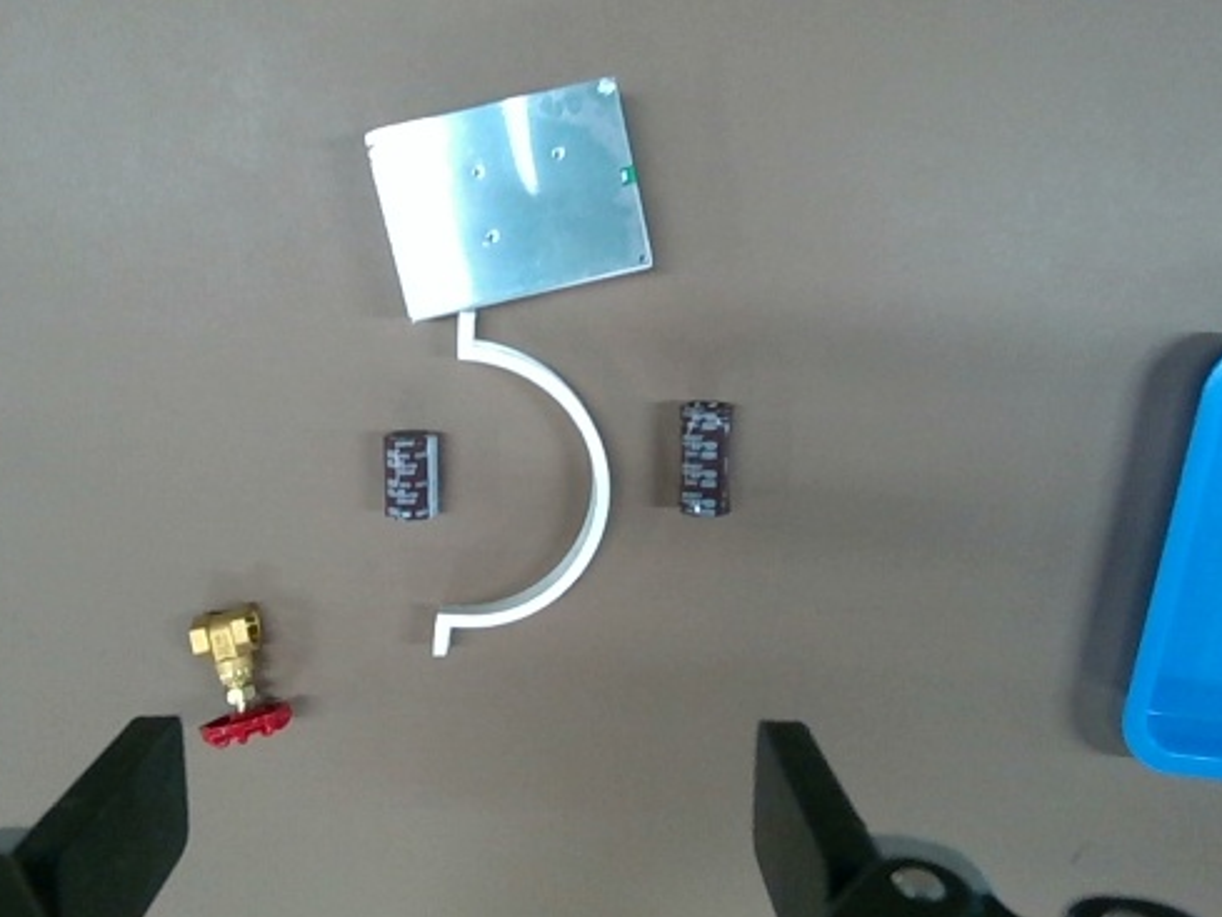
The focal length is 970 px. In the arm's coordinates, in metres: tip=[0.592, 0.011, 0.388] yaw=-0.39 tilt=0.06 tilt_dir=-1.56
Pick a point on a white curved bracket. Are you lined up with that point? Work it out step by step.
White curved bracket: pixel (476, 348)
Where the gripper would land: (497, 420)
Error right in the image ≈ -0.010 m
Error up in the image ≈ 0.043 m
Image right, in the arm's axes = (cos(yaw), sin(yaw)) = (cos(-0.39), sin(-0.39)) = (0.925, -0.380)
Image up, in the arm's axes = (-sin(yaw), cos(yaw)) = (0.380, 0.925)
Move = error right × image right + error up × image up = -0.010 × (0.925, -0.380) + 0.043 × (0.380, 0.925) = (0.007, 0.044) m
Goal = tip + move = (0.592, 0.011) + (0.007, 0.044) = (0.599, 0.055) m
Length of the move = √(0.007² + 0.044²) = 0.045 m
Lined up (within 0.02 m)? 0.045 ≥ 0.02, so no
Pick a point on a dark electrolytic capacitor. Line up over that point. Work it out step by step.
Dark electrolytic capacitor: pixel (703, 421)
Where the gripper would land: (497, 420)
Error right in the image ≈ 0.112 m
Error up in the image ≈ 0.001 m
Image right, in the arm's axes = (cos(yaw), sin(yaw)) = (cos(-0.39), sin(-0.39)) = (0.925, -0.380)
Image up, in the arm's axes = (-sin(yaw), cos(yaw)) = (0.380, 0.925)
Move = error right × image right + error up × image up = 0.112 × (0.925, -0.380) + 0.001 × (0.380, 0.925) = (0.104, -0.042) m
Goal = tip + move = (0.592, 0.011) + (0.104, -0.042) = (0.696, -0.031) m
Length of the move = √(0.104² + (-0.042)²) = 0.112 m
Lined up before the move (within 0.02 m)? 0.112 ≥ 0.02, so no
